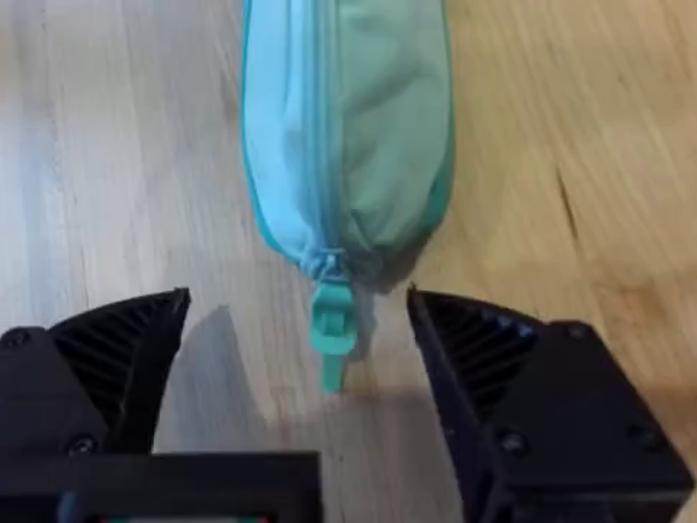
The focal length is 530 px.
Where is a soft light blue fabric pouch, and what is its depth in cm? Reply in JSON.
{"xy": [347, 87], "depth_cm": 15.6}
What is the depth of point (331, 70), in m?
0.15
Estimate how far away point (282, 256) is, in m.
0.24
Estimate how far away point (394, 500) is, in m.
0.21
